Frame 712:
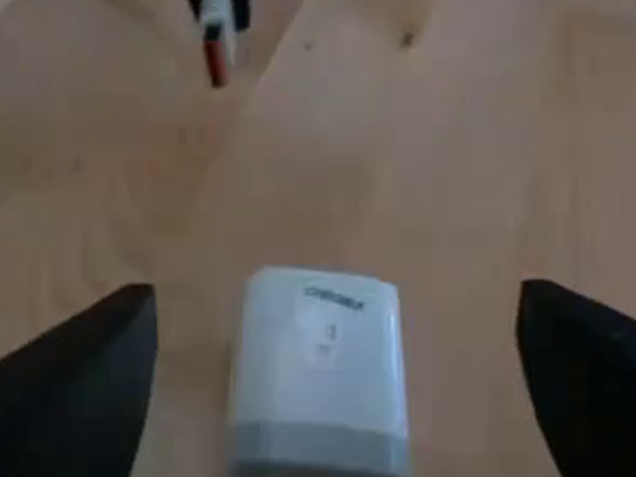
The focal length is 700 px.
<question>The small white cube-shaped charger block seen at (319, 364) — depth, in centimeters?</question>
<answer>12 centimetres</answer>
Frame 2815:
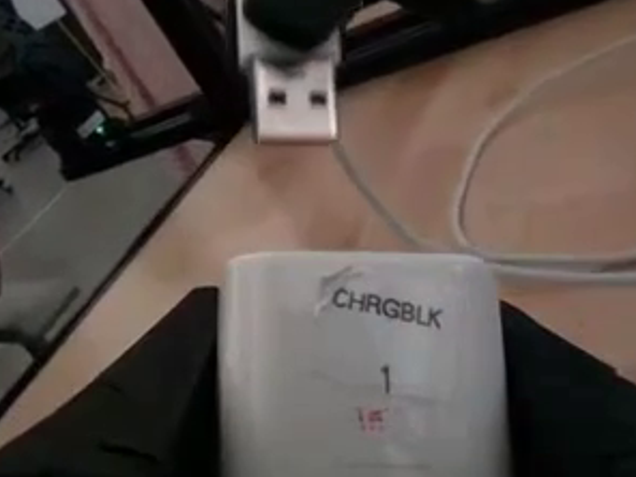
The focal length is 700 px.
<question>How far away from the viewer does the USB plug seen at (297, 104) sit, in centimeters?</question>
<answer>13 centimetres</answer>
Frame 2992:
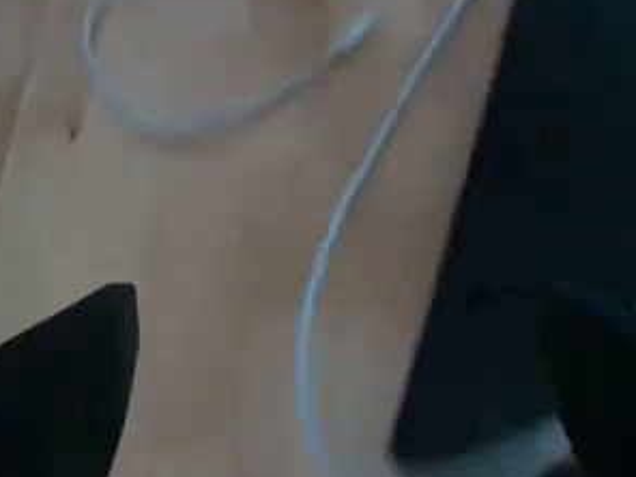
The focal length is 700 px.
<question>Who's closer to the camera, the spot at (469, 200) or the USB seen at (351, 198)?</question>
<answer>the spot at (469, 200)</answer>
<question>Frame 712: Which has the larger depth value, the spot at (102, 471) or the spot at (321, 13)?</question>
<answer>the spot at (321, 13)</answer>
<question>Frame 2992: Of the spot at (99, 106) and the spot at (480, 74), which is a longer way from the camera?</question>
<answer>the spot at (99, 106)</answer>
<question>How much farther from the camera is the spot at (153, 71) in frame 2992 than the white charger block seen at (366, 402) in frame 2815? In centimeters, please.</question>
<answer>27 centimetres</answer>
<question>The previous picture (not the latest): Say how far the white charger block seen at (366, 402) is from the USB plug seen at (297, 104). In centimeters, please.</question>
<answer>7 centimetres</answer>
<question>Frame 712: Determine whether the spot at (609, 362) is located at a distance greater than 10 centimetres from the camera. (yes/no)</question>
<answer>no</answer>
